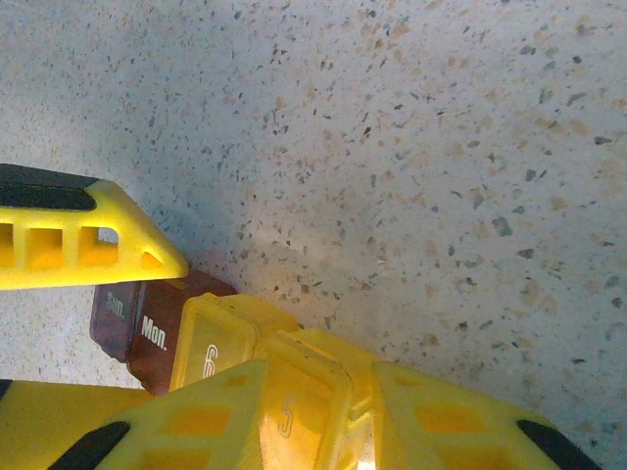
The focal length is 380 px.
Taking the point at (x=150, y=425) as the reference, how far behind it is the point at (x=435, y=329) in depth?

Around 3.3 cm

which is deeper the point at (x=604, y=320) or the point at (x=334, y=320)

The point at (x=334, y=320)

Does the point at (x=589, y=72) or the point at (x=391, y=57) sit farther from the camera?

The point at (x=391, y=57)

What's the camera's distance to the point at (x=359, y=353)?

Around 10.2 cm

In the actual world, the point at (x=391, y=57) is how far from the point at (x=604, y=320)?

Around 8.2 cm

